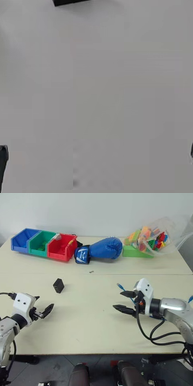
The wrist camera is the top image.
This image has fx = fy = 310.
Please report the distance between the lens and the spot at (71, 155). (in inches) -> The spot at (71, 155) sits about 8.1 in away.
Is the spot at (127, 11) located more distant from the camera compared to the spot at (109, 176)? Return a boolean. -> true
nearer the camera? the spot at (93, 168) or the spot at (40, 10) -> The spot at (93, 168), it seems.
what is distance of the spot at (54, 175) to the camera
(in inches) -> Close to 7.7 in.
